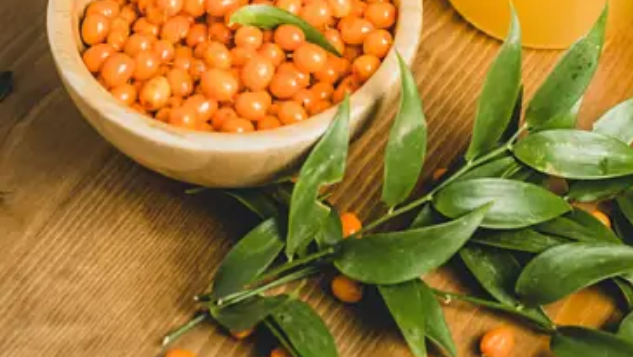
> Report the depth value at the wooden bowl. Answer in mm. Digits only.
812
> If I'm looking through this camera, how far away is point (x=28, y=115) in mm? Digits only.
892
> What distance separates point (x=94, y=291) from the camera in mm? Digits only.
840
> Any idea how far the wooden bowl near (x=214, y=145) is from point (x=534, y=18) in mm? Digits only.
155
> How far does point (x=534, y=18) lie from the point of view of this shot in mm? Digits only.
919
